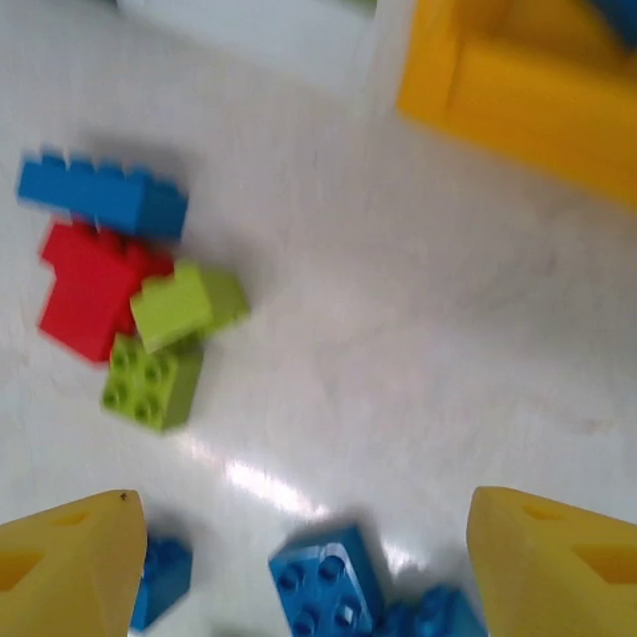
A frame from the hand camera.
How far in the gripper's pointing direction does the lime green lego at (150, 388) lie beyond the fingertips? 10.6 cm
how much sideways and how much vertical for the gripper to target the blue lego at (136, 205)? left 6.3 cm / up 2.5 cm
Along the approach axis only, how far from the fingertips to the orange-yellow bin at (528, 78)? 8.3 cm
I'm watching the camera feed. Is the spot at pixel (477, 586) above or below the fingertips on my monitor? below
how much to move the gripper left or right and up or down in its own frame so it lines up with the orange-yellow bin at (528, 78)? right 5.9 cm / up 6.9 cm
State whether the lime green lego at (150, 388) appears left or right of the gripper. left
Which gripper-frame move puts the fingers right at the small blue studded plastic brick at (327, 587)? right 0.9 cm / down 9.1 cm / forward 5.3 cm
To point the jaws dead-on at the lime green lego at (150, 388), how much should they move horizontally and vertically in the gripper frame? left 6.0 cm / down 4.3 cm
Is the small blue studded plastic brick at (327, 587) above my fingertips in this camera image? no
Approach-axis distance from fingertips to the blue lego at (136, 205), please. 12.7 cm
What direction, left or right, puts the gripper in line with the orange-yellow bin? right
